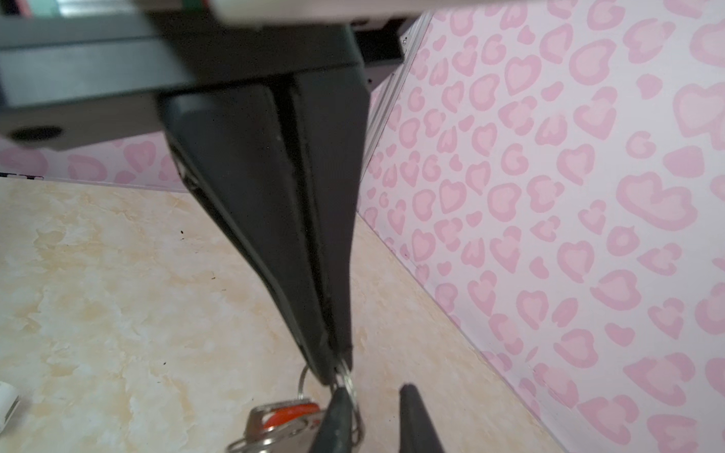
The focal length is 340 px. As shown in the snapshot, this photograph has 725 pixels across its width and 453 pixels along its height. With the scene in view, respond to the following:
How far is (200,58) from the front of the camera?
0.067 meters

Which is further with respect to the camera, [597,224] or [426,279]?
[426,279]

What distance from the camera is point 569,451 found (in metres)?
0.565

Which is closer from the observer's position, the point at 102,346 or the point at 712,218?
the point at 102,346

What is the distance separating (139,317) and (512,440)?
53.7 centimetres

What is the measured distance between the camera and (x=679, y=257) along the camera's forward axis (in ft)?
1.543

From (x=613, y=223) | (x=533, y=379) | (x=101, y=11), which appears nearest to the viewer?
(x=101, y=11)

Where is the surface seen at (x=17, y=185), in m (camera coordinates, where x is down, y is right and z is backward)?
(-0.058, -0.505, -0.518)

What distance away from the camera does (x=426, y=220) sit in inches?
31.72

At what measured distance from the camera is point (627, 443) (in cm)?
50.8

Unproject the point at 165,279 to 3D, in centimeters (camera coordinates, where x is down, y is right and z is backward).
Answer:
(6.8, -27.4, -49.3)

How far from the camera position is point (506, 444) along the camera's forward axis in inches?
19.82

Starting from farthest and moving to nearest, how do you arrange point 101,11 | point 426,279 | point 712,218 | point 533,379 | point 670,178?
point 426,279 → point 533,379 → point 670,178 → point 712,218 → point 101,11

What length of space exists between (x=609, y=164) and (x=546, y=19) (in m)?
0.286

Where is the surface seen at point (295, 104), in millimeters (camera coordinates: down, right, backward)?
(-26, -15, -77)

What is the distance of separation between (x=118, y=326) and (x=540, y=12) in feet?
2.676

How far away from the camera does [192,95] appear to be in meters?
0.067

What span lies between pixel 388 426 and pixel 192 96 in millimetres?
468

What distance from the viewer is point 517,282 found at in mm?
641

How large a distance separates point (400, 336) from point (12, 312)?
495mm

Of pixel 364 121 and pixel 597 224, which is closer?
pixel 364 121

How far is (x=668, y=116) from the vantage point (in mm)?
483

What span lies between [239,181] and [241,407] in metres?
0.389
